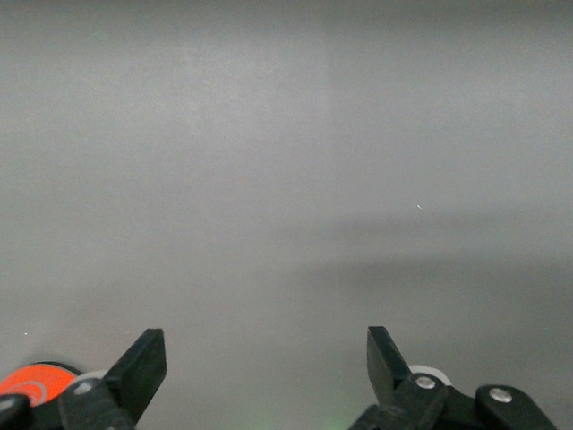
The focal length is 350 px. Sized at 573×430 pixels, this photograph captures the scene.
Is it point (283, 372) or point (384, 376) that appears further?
point (283, 372)

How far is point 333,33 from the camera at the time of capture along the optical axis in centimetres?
50.4

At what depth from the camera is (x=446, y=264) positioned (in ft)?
1.90

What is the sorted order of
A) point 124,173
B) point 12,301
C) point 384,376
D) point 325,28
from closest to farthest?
point 384,376 → point 325,28 → point 124,173 → point 12,301

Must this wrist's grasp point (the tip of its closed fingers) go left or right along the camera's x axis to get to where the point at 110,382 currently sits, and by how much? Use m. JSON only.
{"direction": "left", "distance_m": 0.049}

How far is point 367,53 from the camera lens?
0.51 meters

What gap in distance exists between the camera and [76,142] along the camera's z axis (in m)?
0.54

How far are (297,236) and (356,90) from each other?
24.4cm

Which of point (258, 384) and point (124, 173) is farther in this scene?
point (258, 384)

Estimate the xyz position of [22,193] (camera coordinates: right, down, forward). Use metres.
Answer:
(-0.436, -0.042, 0.563)

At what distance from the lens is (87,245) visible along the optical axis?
580 millimetres

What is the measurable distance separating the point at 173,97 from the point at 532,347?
73.9 centimetres

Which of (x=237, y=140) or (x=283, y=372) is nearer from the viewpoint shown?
(x=237, y=140)

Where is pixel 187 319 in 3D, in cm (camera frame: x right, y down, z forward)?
(-17.8, 17.6, 60.7)

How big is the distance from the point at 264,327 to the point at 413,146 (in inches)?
15.36

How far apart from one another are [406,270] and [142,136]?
47.9 cm

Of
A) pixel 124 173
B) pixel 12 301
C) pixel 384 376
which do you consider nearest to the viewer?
pixel 384 376

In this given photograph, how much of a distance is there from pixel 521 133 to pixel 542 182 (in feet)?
0.29

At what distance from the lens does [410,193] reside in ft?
1.82

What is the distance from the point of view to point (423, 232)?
0.57 meters

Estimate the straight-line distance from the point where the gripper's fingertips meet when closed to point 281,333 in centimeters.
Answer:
46.7

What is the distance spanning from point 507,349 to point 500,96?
1.421 ft

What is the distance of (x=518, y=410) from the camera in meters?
0.09

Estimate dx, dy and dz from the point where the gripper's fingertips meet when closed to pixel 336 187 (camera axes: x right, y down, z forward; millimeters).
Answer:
(85, -112, 389)

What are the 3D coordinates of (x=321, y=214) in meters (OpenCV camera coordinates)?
(0.053, -0.007, 0.563)

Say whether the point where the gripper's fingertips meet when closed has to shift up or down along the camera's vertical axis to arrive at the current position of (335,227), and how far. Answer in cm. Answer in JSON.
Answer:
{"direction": "up", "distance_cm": 4.9}

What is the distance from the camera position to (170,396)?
641mm
